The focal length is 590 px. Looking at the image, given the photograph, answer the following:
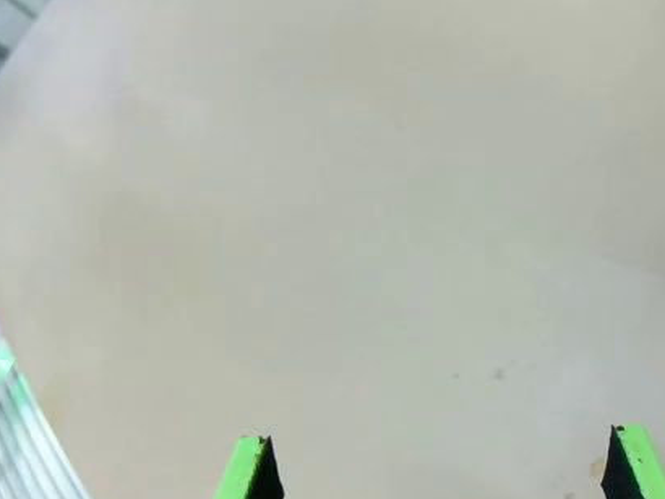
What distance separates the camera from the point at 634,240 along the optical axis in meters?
0.32

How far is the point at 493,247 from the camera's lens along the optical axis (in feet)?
1.18

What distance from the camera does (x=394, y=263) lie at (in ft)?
1.27

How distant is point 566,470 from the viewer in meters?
0.29

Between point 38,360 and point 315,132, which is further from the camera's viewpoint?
point 38,360

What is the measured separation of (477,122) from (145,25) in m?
0.45

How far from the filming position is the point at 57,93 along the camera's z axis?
27.51 inches

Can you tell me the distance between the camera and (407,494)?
0.33 m

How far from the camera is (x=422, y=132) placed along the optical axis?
1.360ft

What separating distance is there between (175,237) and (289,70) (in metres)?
0.17

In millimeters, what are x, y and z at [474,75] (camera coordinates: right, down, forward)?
(101, -129, 411)

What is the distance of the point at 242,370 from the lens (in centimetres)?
41.6

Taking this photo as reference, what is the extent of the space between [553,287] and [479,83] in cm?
16.3

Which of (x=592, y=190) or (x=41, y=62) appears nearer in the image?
(x=592, y=190)

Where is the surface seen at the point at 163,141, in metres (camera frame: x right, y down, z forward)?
(-0.164, -0.104, 0.548)

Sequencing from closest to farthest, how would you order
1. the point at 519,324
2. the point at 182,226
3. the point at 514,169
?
1. the point at 519,324
2. the point at 514,169
3. the point at 182,226

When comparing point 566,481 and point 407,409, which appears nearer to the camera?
point 566,481

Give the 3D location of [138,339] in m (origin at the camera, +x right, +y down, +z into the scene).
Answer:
(-0.164, 0.073, 0.476)

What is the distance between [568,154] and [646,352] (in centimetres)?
13.7

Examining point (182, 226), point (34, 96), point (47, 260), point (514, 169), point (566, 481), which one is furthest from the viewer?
point (34, 96)

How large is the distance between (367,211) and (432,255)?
61 millimetres

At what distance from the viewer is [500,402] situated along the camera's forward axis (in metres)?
0.32

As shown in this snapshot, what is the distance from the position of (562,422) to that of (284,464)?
183 millimetres
